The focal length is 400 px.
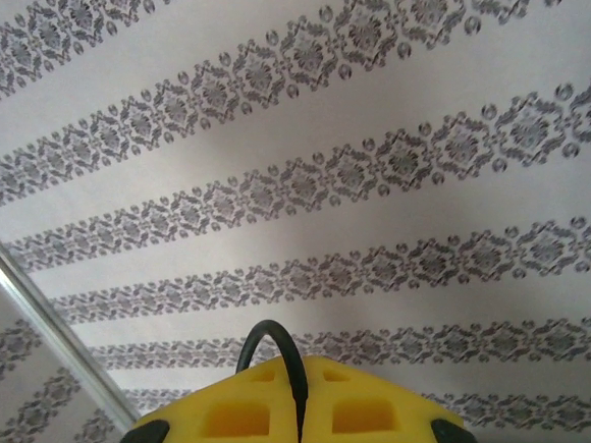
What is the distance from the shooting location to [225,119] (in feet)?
1.537

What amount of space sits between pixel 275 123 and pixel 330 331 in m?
0.315

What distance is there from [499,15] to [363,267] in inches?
11.97

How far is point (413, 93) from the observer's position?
390 millimetres

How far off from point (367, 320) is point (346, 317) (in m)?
0.029

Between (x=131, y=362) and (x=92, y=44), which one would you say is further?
(x=131, y=362)

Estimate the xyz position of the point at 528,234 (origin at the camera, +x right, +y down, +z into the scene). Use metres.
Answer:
(0.247, 0.014, 0.424)

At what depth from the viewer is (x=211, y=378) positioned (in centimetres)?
75.3

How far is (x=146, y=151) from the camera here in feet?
1.727

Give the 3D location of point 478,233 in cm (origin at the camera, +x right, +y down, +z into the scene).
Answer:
(20.2, 1.3, 44.1)

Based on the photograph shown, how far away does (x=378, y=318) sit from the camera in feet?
1.802

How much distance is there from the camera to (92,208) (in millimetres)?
614

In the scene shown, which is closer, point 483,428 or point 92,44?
point 92,44

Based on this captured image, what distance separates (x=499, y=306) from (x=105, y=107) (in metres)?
0.550

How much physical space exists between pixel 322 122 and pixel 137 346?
599 mm

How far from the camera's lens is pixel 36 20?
18.83 inches

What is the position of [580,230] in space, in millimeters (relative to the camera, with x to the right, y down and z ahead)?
(288, 9, 403)

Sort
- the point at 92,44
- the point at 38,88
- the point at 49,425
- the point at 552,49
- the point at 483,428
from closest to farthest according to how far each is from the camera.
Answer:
the point at 552,49 < the point at 92,44 < the point at 38,88 < the point at 483,428 < the point at 49,425

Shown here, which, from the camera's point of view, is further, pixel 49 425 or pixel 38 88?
pixel 49 425

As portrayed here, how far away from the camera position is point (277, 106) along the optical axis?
0.440m

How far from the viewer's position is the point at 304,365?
0.275 feet

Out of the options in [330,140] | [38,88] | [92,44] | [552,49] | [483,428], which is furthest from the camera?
[483,428]

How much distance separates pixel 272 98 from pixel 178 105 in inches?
4.76
